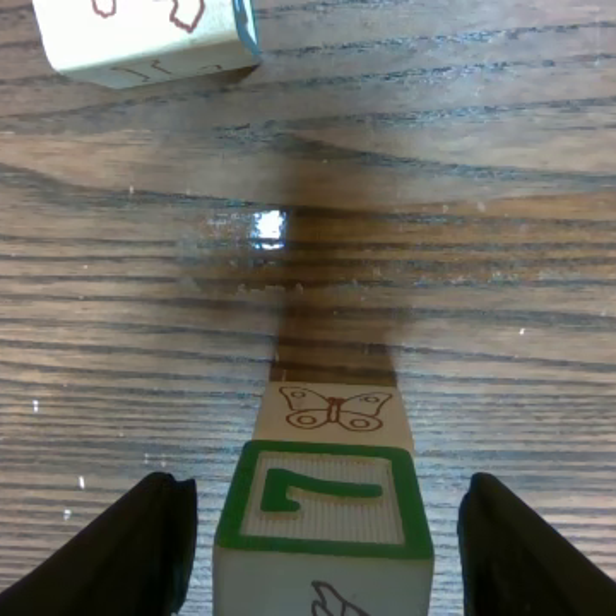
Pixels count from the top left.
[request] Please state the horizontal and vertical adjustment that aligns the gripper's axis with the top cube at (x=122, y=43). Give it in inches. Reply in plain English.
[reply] To line the gripper up with the top cube at (x=122, y=43) in its own frame, it should move 1.1 in to the left and 2.8 in up.
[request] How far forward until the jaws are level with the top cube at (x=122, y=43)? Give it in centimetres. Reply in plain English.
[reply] Counting only the direction the gripper points, the top cube at (x=122, y=43) is ahead of the jaw tips by 2.3 cm.
